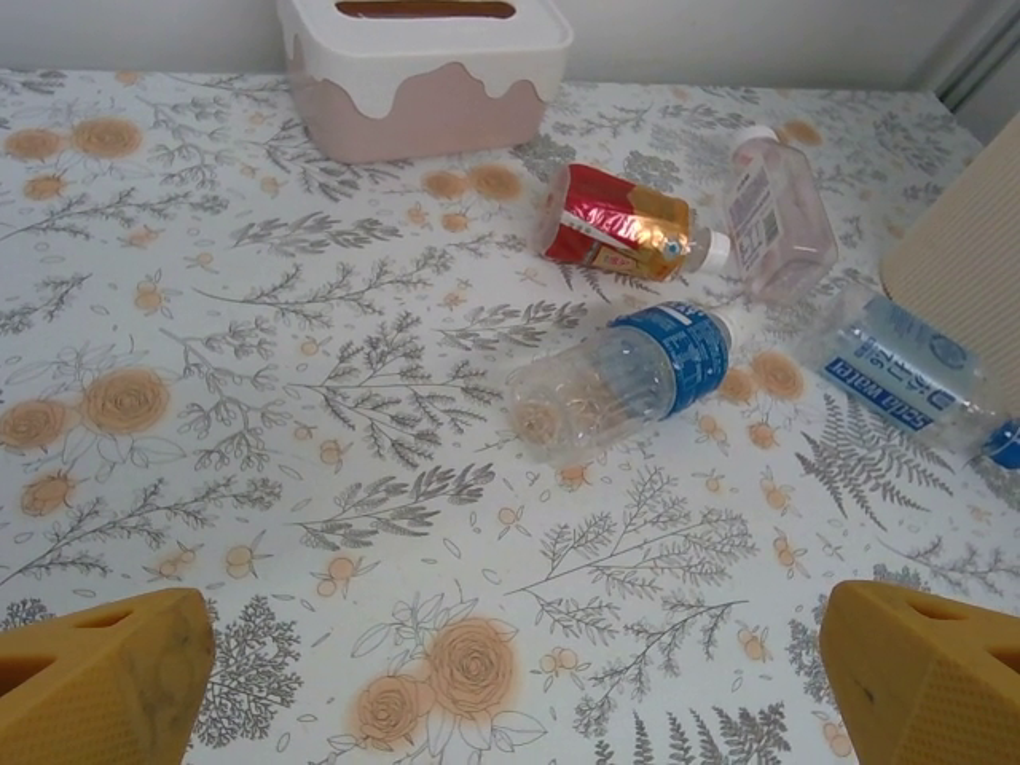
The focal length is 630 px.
**Is the width of the blue-labelled bottle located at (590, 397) smaller than 8 cm?
A) No B) Yes**
B

**To get the blue-labelled bottle over to the tall cream-beige bin located at (950, 271), would it have to go right or left in the image?
A) left B) right**
B

**In the image, to move the blue-labelled bottle to the tall cream-beige bin located at (950, 271), is the direction down or up?
A) up B) down**
A

